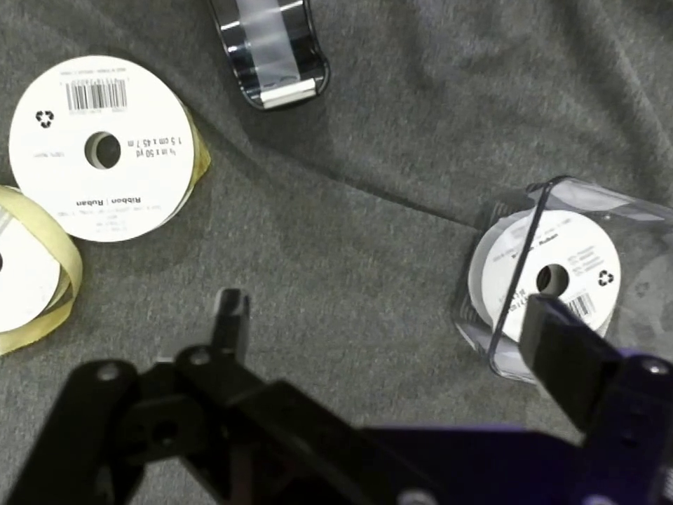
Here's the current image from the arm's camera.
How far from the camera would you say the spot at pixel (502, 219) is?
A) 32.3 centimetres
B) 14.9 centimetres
A
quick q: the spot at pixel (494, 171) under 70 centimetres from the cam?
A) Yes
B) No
A
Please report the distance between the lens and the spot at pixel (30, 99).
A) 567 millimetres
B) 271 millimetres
B
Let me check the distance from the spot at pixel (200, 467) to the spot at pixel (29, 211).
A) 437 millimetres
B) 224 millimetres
B
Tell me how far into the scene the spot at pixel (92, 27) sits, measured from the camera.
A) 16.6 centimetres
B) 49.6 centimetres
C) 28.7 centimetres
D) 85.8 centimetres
C
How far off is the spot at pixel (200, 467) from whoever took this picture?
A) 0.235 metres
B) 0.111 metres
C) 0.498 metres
B
